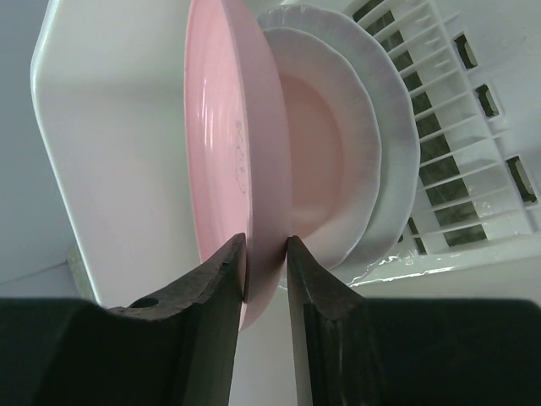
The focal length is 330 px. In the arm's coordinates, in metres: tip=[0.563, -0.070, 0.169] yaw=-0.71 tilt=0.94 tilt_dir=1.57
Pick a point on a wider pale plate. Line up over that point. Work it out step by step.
Wider pale plate: pixel (335, 29)
Going straight down, the gripper lands at: (359, 209)
Gap right in the image ~ -0.020 m
Gap up in the image ~ 0.107 m
Image right, in the arm's axes = (cos(yaw), sin(yaw)) = (cos(-0.71), sin(-0.71)) = (0.758, -0.652)
Image up, in the arm's axes = (-sin(yaw), cos(yaw)) = (0.652, 0.758)
Move = gap right * image right + gap up * image up = -0.020 * (0.758, -0.652) + 0.107 * (0.652, 0.758) = (0.055, 0.094) m
Goal = tip + move = (0.563, -0.070) + (0.055, 0.094) = (0.618, 0.024) m
Length of the move = sqrt(0.055**2 + 0.094**2) = 0.109 m
Lined up to begin with (within 0.02 m)? 0.109 >= 0.02, so no
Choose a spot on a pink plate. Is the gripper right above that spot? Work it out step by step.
Pink plate: pixel (256, 128)
Going straight down, the gripper lands at: (359, 209)
Gap right in the image ~ 0.012 m (as if seen from straight overhead; perspective puts the point's pixel left of the landing spot)
Gap up in the image ~ 0.049 m
Image right, in the arm's axes = (cos(yaw), sin(yaw)) = (cos(-0.71), sin(-0.71)) = (0.758, -0.652)
Image up, in the arm's axes = (-sin(yaw), cos(yaw)) = (0.652, 0.758)
Move = gap right * image right + gap up * image up = 0.012 * (0.758, -0.652) + 0.049 * (0.652, 0.758) = (0.041, 0.029) m
Goal = tip + move = (0.563, -0.070) + (0.041, 0.029) = (0.604, -0.041) m
Length of the move = sqrt(0.041**2 + 0.029**2) = 0.050 m
Lined up (within 0.02 m)? 0.050 >= 0.02, so no
